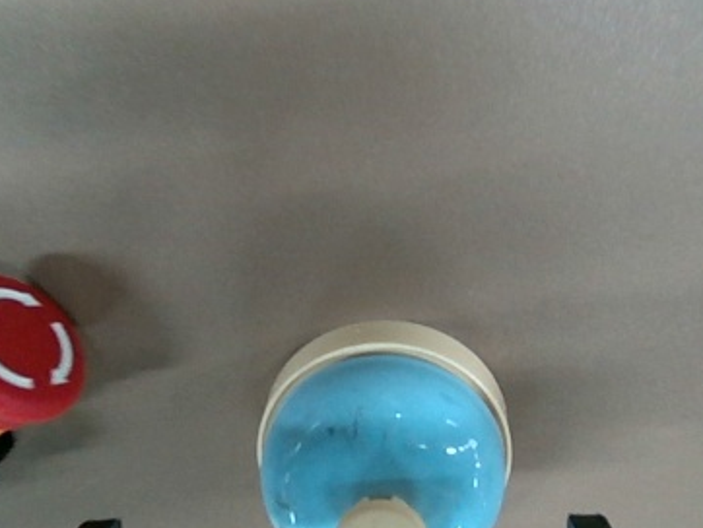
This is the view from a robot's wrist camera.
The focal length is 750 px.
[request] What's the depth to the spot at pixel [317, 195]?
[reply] 180mm
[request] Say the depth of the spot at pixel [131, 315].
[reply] 194mm
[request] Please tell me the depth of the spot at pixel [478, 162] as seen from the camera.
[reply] 174mm
